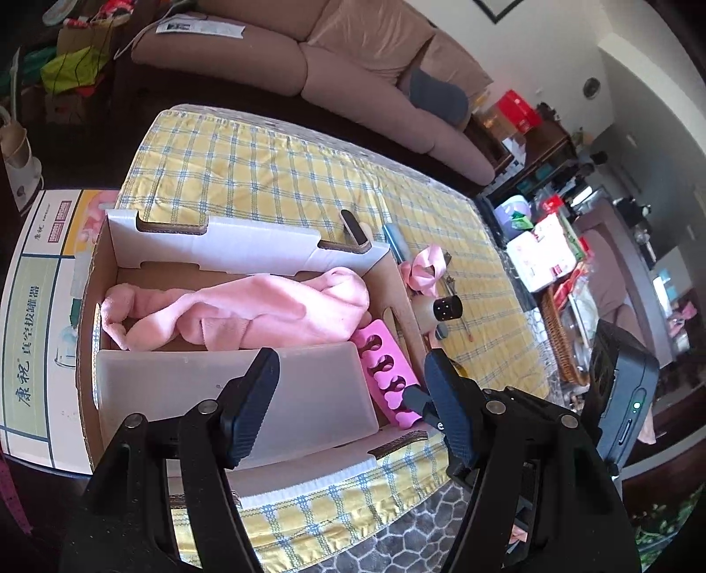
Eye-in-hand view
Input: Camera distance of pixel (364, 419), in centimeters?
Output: Roughly 18.3 cm from the viewpoint.
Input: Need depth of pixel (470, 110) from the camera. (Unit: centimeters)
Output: I'd estimate 139.2 cm.
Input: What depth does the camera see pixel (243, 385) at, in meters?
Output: I'd say 0.083 m.
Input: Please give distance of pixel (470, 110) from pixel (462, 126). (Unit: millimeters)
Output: Roughly 144 mm.
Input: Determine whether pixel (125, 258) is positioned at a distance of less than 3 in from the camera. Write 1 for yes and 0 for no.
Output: 0
